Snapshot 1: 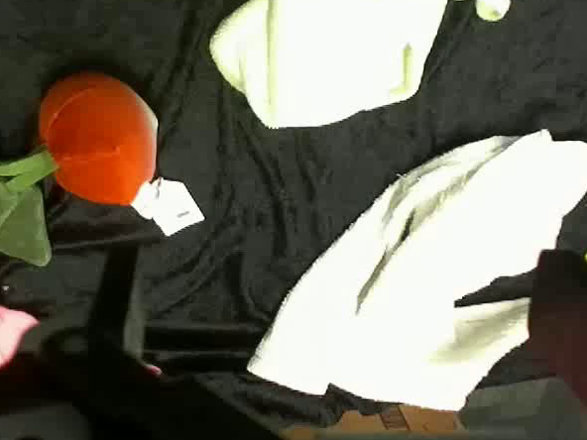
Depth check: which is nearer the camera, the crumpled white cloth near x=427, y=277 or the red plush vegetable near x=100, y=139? The red plush vegetable.
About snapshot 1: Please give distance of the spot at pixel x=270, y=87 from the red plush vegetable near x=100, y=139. 11.6 cm.
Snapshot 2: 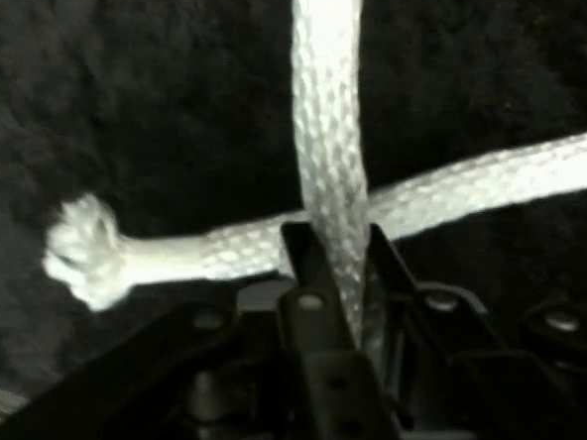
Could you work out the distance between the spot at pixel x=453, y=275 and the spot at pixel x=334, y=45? 8.3 cm.
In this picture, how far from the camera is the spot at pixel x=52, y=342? 21.7 cm.
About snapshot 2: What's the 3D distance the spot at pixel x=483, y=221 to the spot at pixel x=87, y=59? 11.5 cm.
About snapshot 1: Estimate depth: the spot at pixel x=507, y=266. 63.4 cm.
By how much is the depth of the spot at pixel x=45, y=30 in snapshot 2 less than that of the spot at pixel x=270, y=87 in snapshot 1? 27.8 cm.
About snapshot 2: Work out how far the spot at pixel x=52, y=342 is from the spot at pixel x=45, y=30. 9.4 cm.
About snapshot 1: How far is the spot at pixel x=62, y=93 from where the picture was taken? 42.9 cm.
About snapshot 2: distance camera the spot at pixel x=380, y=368 14.9 cm.
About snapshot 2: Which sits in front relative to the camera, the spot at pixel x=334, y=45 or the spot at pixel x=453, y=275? The spot at pixel x=334, y=45.
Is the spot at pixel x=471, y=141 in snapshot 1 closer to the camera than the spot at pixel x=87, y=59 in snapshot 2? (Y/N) N.
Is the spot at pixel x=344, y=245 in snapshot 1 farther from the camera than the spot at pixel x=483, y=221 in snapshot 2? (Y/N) Y.
